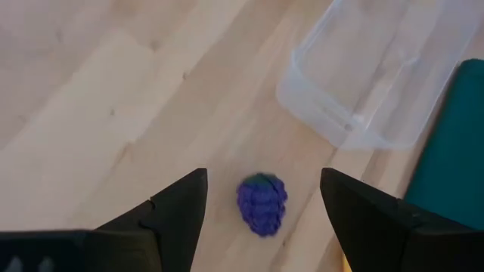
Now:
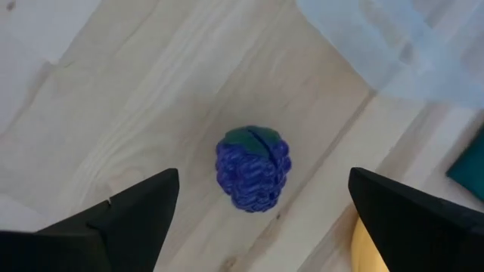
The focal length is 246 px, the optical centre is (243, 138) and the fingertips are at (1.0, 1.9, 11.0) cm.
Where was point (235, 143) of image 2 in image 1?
[251, 181]
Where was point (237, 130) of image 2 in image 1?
[250, 173]
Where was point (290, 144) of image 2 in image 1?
[285, 182]
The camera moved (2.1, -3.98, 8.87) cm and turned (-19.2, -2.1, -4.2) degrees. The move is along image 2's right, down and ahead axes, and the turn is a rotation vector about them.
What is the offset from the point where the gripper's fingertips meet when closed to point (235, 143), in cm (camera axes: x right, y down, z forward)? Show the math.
Match in image 1: (251, 181)
Lens distortion: small
Corrected for the turn = (251, 181) rotated by (19.2, 2.1, 4.2) degrees = (260, 99)
Disparity in y = 99 − 143 = -44 px
Pixels from centre = 99 − 138 = -39 px
Depth = (focal length × move down − pixels from centre × move ahead) ÷ disparity = (246 × (-3.98) − (-39) × 8.87) ÷ (-44) = (-979.08 − (-345.93)) ÷ (-44) = -633.15 ÷ (-44) = 14.4 cm
Right of the camera = (x − centre x) × depth ÷ focal length = (235 − 243) × 14.4 ÷ 246 = -0.5 cm
Down from the camera = (y − centre y) × depth ÷ focal length = (143 − 138) × 14.4 ÷ 246 = 0.3 cm
Offset = (right, down, depth) − fingertips = (-0.5, 0.3, 14.4) − (1.0, 1.9, 11.0) = (-1.5, -1.6, 3.4) cm
Between the fingers? no
